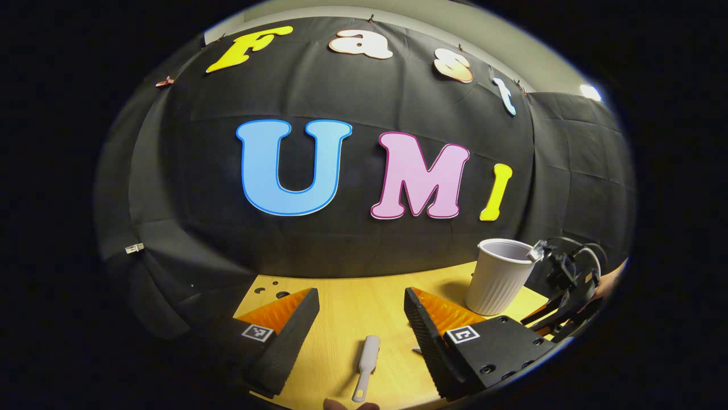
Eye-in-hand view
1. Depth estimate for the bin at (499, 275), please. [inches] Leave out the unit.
13.6
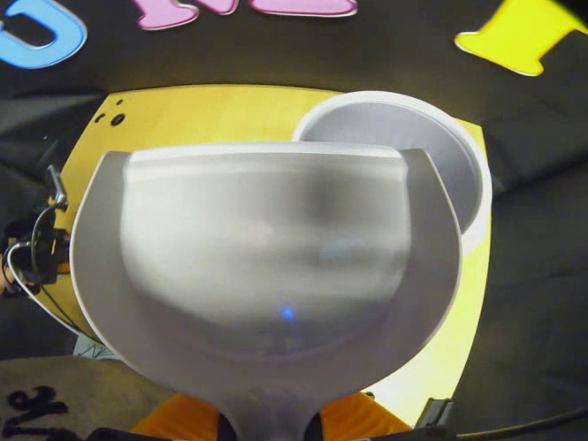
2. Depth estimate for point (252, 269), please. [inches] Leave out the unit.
6.0
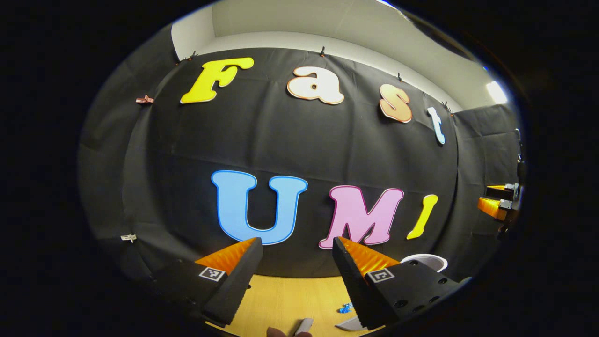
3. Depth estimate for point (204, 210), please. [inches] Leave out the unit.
16.1
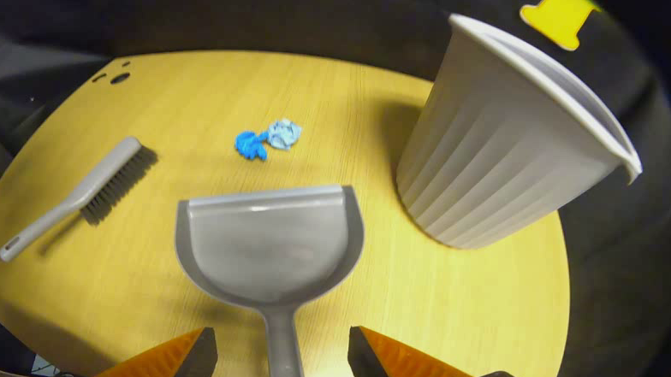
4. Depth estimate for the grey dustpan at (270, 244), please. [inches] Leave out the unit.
11.1
